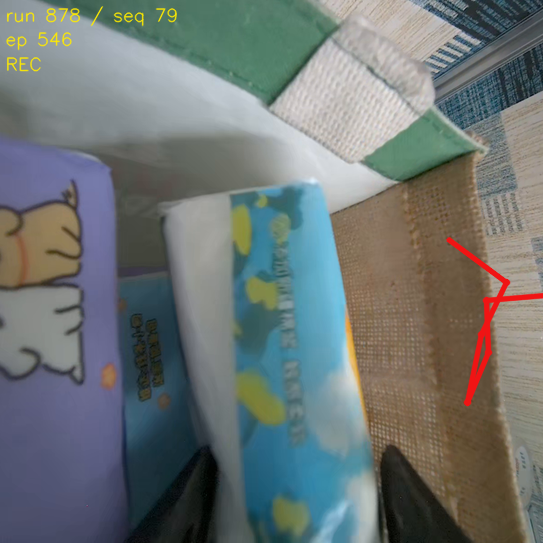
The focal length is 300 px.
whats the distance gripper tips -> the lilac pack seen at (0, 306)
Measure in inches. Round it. Looks like 3 inches.
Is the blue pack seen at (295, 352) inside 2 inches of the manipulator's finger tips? yes
